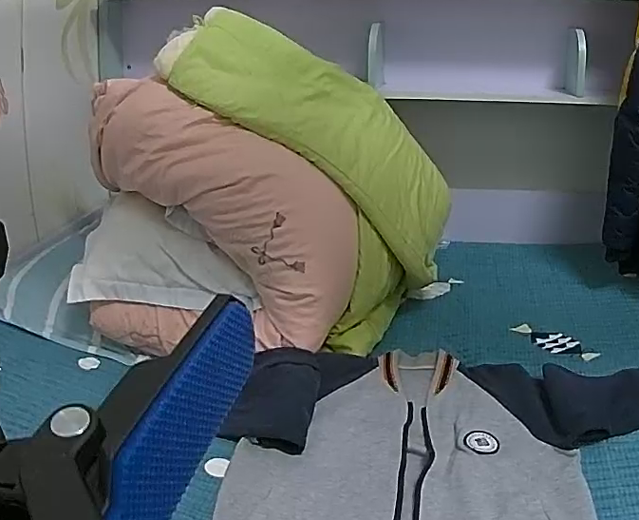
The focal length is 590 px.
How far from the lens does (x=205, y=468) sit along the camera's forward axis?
771 mm

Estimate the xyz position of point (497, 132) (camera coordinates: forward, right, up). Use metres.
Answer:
(1.321, 0.418, 0.300)

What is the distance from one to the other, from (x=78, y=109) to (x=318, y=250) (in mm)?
836

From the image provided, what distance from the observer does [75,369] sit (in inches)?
38.27

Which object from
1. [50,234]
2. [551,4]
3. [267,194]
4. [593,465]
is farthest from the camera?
[50,234]

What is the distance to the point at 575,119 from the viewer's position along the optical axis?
4.120 ft

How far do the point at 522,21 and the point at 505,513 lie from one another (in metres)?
1.017

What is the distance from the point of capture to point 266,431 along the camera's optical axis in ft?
2.653

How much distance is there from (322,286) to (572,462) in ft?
1.470

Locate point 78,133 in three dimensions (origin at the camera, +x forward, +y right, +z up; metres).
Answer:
(1.379, -0.624, 0.279)

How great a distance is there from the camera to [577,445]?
2.405 feet

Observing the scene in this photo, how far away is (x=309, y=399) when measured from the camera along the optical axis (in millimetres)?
857

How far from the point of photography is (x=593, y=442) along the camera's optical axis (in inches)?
28.82

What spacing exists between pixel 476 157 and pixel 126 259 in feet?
2.767

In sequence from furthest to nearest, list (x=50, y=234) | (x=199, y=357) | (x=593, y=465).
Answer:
(x=50, y=234)
(x=593, y=465)
(x=199, y=357)

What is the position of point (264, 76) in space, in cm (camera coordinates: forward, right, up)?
(99.8, -10.5, 31.3)

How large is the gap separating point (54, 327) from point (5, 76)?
51.9 centimetres

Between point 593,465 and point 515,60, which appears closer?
point 593,465

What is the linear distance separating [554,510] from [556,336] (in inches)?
17.53

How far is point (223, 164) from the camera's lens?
91.6cm

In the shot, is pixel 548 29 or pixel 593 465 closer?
pixel 593 465

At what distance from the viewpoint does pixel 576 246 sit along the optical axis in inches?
52.73

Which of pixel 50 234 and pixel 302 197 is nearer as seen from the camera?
pixel 302 197
